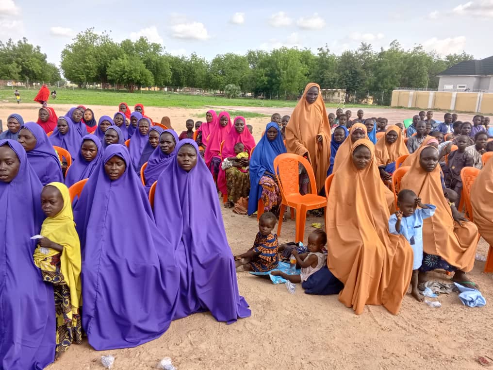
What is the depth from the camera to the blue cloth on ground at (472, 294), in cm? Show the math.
Edge pixels: (454, 283), (485, 304)
True span across the line of sight ≈ 40.7 cm
Span in the image = √((485 - 454)² + (304 - 283)²) = 37 px
Focal length ≈ 320 px
Distance = focal length · true span / span in the image = 320 · 40.7 / 37 = 352.0 cm
